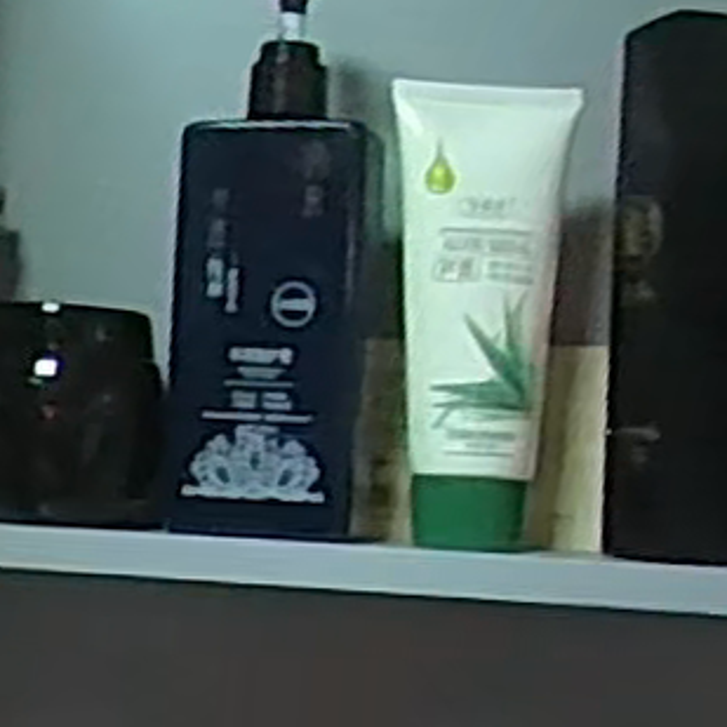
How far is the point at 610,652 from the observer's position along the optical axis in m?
0.59

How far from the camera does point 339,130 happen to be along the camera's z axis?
525 mm

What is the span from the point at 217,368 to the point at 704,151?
0.548 ft

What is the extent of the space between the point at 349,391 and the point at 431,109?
9.4 cm

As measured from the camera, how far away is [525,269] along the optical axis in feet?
1.71

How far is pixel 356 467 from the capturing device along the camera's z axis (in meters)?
0.52

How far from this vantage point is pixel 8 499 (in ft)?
1.74

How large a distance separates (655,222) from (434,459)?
0.327 ft

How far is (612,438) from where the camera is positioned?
530mm

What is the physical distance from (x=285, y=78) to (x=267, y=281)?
6.7 centimetres

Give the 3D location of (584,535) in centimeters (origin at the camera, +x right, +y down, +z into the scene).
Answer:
(7.0, 5.5, 53.5)

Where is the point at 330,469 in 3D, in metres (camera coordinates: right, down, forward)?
(-0.010, 0.033, 0.516)

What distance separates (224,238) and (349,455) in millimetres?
80

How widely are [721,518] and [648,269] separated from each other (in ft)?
0.26

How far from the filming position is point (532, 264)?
1.710 ft

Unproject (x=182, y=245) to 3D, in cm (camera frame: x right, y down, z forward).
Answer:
(-5.8, -3.8, 53.4)

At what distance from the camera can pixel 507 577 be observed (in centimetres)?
48.8

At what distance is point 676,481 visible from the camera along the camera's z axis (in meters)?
0.52
